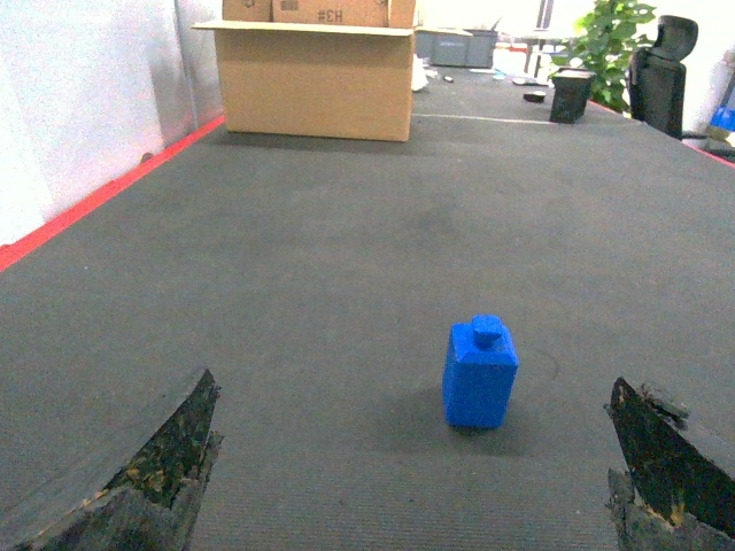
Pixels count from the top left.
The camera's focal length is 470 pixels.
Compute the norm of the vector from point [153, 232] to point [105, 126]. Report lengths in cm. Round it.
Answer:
32cm.
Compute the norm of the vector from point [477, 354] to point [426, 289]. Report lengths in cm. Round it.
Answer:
22cm.
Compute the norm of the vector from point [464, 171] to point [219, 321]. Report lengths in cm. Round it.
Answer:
65cm.
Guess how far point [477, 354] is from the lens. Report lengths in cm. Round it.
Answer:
34cm.
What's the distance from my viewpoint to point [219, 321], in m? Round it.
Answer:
0.48m.
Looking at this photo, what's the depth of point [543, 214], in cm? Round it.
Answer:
78cm.
